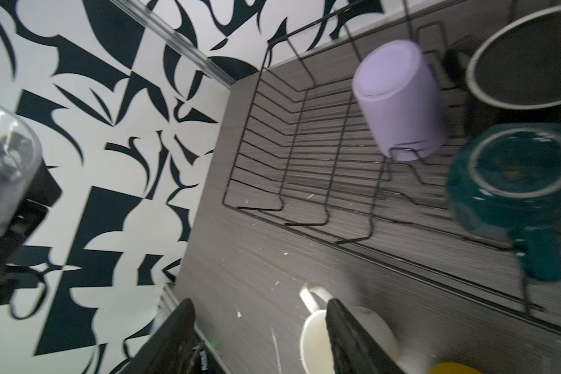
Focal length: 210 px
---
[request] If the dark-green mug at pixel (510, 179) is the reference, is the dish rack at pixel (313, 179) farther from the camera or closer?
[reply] farther
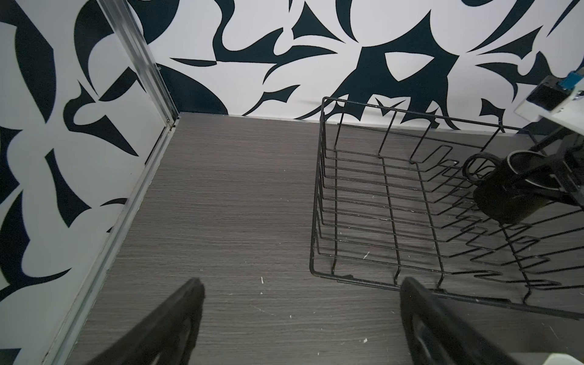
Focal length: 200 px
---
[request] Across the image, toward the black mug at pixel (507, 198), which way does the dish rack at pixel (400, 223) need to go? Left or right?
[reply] right
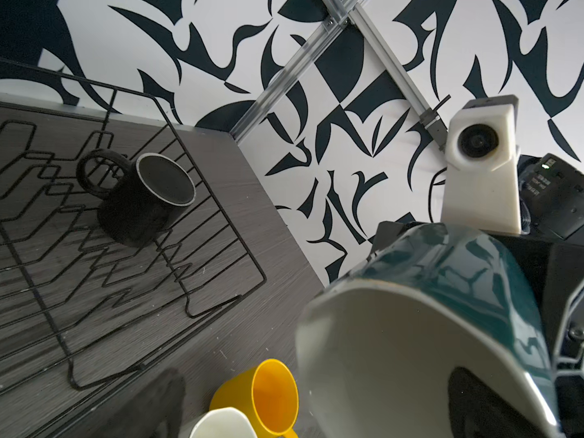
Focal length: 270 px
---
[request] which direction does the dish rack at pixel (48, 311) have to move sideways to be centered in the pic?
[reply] right
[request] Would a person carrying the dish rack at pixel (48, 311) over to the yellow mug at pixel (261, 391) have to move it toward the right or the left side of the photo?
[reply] right
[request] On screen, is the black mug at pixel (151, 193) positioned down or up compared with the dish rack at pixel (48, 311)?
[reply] up
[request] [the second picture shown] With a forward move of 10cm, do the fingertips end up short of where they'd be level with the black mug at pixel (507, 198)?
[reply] yes
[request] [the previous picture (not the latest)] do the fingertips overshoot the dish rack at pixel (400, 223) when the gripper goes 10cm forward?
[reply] no
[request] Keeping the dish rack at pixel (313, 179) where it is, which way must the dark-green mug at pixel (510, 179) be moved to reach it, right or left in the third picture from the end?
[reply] left
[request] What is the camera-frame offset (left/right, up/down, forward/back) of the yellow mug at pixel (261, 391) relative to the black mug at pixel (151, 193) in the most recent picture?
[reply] right: 11.9cm; down: 26.0cm; forward: 6.7cm
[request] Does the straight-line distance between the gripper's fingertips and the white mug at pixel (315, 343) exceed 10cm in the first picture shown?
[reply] yes
